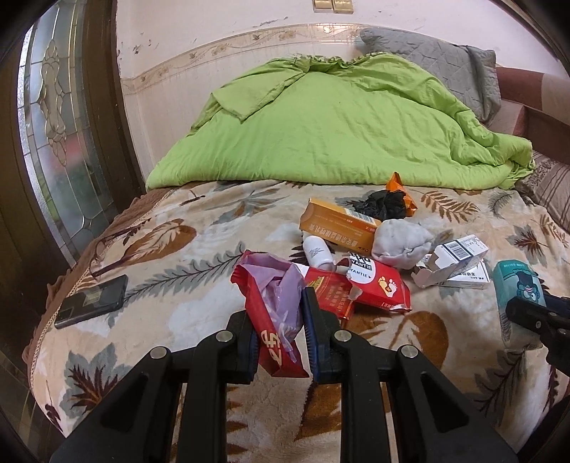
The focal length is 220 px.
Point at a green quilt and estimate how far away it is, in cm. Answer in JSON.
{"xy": [338, 132], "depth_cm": 50.9}
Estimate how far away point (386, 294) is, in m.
0.181
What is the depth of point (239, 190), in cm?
47.6
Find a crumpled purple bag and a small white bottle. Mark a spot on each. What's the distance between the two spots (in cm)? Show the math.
Crumpled purple bag: pixel (276, 303), depth ≈ 9.8 cm
Small white bottle: pixel (317, 251), depth ≈ 25.7 cm
Difference in the image plane ≈ 4.5 cm
Depth difference = 25.7 − 9.8 = 15.9 cm
Total distance = √(difference in the image plane² + depth difference²) = √(4.5² + 15.9²) = 16.5 cm
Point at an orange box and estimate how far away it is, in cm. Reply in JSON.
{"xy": [335, 223], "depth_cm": 26.2}
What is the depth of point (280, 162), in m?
0.503
